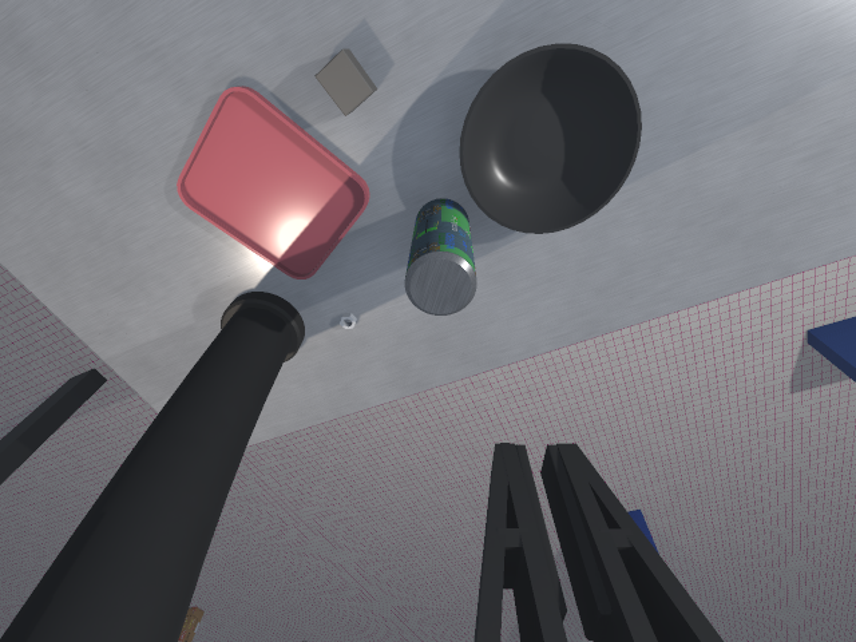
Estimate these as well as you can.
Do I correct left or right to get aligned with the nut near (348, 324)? Measured against the claw, the nut near (348, 324) lies left.
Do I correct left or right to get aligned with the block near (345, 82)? Measured against the claw, the block near (345, 82) lies left.
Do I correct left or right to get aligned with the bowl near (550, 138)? Measured against the claw, the bowl near (550, 138) lies right.
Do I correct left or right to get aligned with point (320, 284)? Measured against the claw, point (320, 284) lies left.
